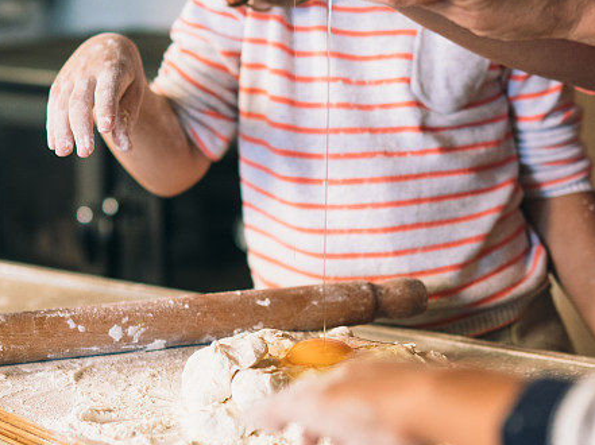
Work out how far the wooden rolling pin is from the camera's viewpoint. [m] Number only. 1.14
